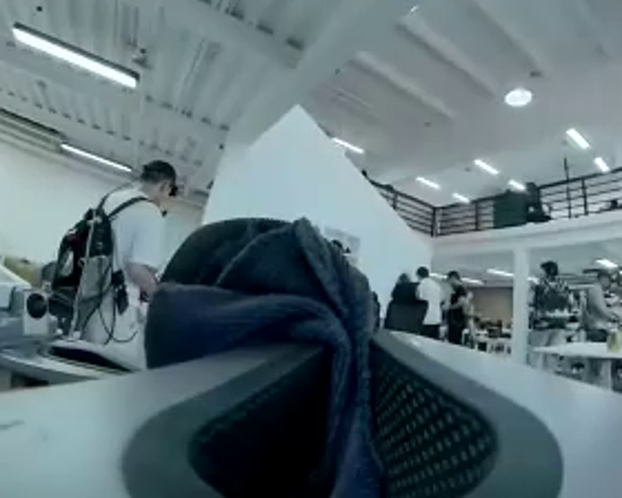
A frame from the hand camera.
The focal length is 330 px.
The point at (227,181) and the point at (292,161) differ in depth, and the closer of them is the point at (227,181).
The z-distance from the camera to the point at (572,14) is 3.9 meters.
The point at (429,41) has a depth from the camera of 5.6 meters.
Of the point at (276,65) and the point at (309,134), the one nearer the lens is the point at (276,65).
The distance separating the point at (309,134) and the point at (292,161) is roughly 0.6 meters.
The distance from the point at (572,14) to the point at (276,65) is 5.8 meters.
The point at (347,190) has a depth from the camera of 5.2 meters.
